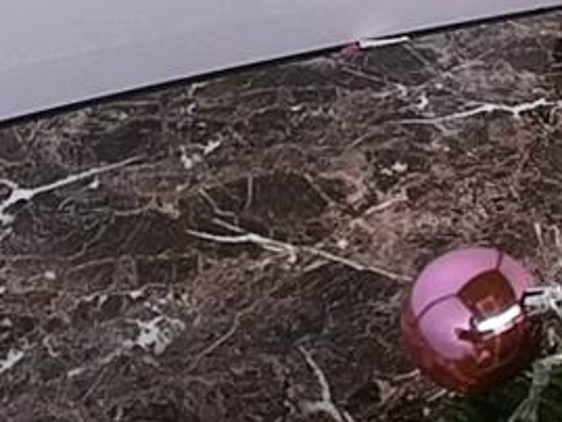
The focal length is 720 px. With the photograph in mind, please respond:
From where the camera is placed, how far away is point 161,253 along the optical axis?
0.498 meters

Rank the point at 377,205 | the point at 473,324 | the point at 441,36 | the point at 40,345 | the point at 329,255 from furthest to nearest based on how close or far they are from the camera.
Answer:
the point at 441,36 → the point at 377,205 → the point at 329,255 → the point at 40,345 → the point at 473,324

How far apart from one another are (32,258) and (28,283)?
0.023m

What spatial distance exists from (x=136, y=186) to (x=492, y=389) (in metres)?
0.381

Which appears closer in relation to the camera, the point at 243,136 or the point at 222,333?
the point at 222,333

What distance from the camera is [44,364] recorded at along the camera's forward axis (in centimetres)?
42.1

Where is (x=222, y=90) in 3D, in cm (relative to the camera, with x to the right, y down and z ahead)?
(-5.3, -11.0, 64.8)

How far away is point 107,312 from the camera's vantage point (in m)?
0.456

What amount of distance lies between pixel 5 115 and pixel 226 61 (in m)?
0.225

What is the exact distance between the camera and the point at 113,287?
0.473m

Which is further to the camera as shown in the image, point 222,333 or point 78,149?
point 78,149

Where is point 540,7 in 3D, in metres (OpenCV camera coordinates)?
(0.357, -0.274, 0.913)

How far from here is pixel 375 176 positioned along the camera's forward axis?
0.589m

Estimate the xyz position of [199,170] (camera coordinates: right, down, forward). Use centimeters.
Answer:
(-6.5, -3.2, 56.7)

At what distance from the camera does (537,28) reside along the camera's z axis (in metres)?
0.827

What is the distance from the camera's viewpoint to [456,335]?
0.210m

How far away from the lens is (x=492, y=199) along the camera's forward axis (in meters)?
0.586

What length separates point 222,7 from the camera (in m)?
0.653

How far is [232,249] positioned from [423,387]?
16.5 cm

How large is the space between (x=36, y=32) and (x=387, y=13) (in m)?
0.392

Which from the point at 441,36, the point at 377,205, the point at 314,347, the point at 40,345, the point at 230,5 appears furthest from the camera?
the point at 441,36

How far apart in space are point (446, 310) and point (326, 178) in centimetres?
37.0
